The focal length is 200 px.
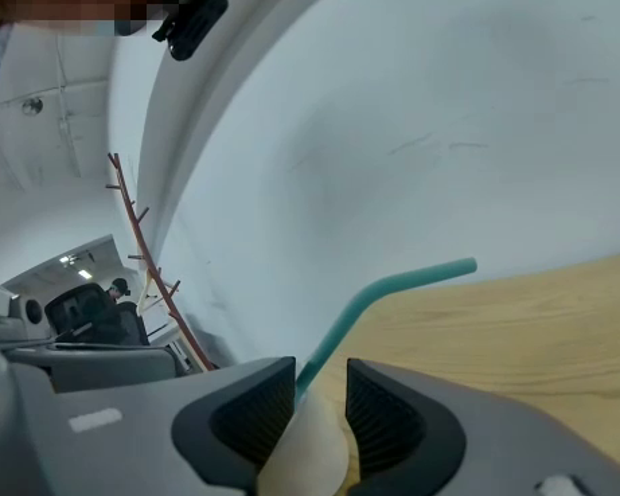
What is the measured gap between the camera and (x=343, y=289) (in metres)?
0.437

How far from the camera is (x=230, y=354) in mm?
1268

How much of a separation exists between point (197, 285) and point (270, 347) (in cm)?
65.0

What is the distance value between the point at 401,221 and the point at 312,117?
24.8 centimetres

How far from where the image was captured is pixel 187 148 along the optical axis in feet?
2.216

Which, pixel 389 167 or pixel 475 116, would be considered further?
pixel 389 167

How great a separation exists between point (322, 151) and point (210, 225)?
1.840 feet

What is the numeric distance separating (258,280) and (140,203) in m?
0.900

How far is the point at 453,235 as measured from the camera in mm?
265

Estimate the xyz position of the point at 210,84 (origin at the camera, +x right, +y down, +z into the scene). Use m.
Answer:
(-0.298, -0.487, 0.486)

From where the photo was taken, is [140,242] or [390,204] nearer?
[390,204]

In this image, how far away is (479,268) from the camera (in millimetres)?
251

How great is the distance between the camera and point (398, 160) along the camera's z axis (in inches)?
11.16

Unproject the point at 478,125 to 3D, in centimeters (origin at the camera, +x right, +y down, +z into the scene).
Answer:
(21.8, -16.6, 19.8)

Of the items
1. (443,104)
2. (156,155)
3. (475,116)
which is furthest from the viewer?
(156,155)

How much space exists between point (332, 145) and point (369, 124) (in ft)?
0.246

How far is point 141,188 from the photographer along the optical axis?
834 millimetres

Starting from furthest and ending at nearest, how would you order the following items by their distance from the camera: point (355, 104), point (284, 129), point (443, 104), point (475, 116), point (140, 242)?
point (140, 242)
point (284, 129)
point (355, 104)
point (443, 104)
point (475, 116)

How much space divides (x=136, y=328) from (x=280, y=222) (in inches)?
34.39

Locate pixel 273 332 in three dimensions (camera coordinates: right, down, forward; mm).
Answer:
(-139, 317, 723)

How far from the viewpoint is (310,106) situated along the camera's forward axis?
1.119 ft

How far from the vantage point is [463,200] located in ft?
0.797

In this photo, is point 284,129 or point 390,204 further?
point 284,129
